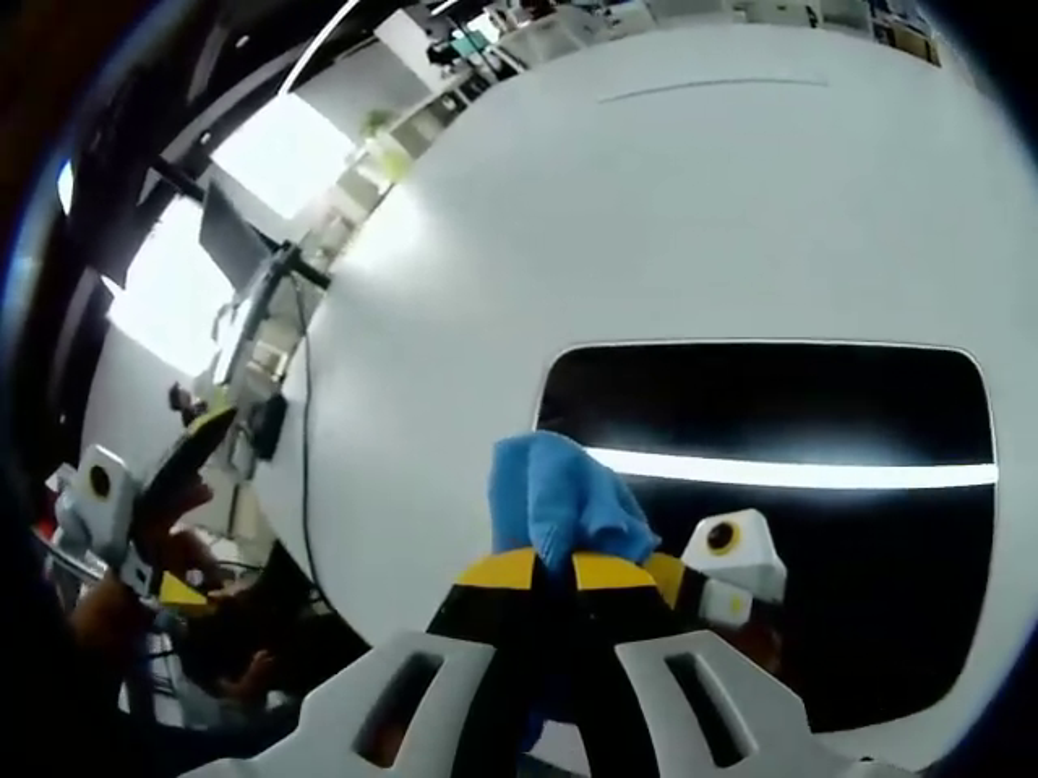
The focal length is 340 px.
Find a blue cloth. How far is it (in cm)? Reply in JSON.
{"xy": [560, 503], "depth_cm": 10.8}
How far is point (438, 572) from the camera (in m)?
0.161
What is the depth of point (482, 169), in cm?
35.8
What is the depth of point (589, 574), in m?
0.087
